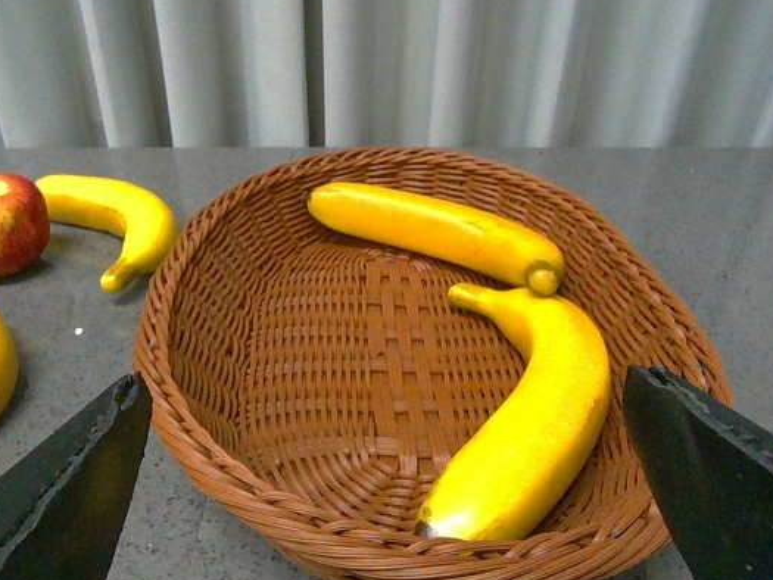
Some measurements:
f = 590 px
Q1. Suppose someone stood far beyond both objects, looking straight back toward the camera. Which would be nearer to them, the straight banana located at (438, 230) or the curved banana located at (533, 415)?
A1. The straight banana.

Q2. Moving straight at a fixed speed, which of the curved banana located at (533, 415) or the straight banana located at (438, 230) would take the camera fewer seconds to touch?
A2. The curved banana.

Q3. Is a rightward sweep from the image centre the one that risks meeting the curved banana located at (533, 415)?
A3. Yes.

